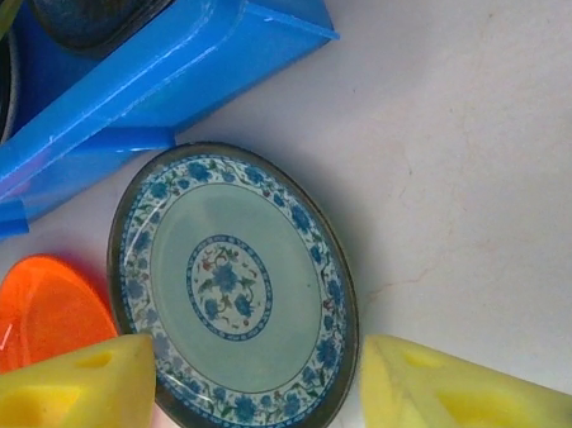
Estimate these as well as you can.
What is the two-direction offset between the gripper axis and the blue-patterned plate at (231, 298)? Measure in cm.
1.2 left, 9.1 down
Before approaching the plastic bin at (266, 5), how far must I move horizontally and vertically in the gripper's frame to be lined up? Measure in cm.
0.2 right, 5.2 up
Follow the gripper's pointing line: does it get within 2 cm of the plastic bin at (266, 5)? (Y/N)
N
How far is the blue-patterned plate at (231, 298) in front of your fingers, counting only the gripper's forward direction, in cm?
12.7
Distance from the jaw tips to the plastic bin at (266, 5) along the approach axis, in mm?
89
